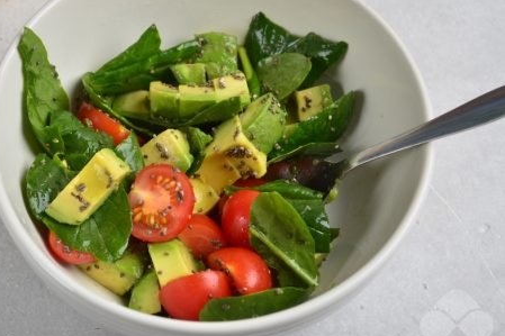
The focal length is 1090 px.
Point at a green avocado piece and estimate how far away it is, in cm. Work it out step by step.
Location: (89, 188)
Edges: (56, 220), (119, 159)
Apparent size = sqrt((119 - 56)^2 + (220 - 159)^2) = 88 px
Physical size ≈ 3.2 cm
Distance from the camera = focal length * physical size / apparent size = 1090 * 3.2 / 88 = 39.6 cm
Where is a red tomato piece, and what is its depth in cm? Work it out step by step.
Location: (160, 202)
Edges: (152, 241), (168, 164)
Apparent size = sqrt((168 - 152)^2 + (241 - 164)^2) = 79 px
Physical size ≈ 2.9 cm
Distance from the camera = focal length * physical size / apparent size = 1090 * 2.9 / 79 = 40.0 cm
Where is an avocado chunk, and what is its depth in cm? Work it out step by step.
Location: (196, 96)
Edges: (150, 105), (248, 87)
Apparent size = sqrt((248 - 150)^2 + (105 - 87)^2) = 100 px
Physical size ≈ 4.0 cm
Distance from the camera = focal length * physical size / apparent size = 1090 * 4.0 / 100 = 43.6 cm
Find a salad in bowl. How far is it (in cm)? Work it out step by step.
Location: (190, 168)
Edges: (25, 174), (339, 151)
Apparent size = sqrt((339 - 25)^2 + (174 - 151)^2) = 315 px
Physical size ≈ 12.3 cm
Distance from the camera = focal length * physical size / apparent size = 1090 * 12.3 / 315 = 42.6 cm
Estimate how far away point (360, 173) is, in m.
0.444
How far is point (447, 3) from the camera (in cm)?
56.0
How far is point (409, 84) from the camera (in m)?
0.430
